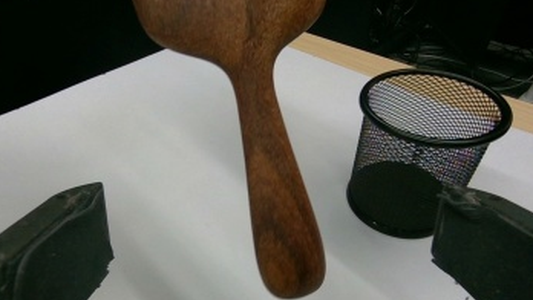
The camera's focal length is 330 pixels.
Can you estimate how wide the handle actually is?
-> 0.022 m.
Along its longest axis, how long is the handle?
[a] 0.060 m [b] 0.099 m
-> b
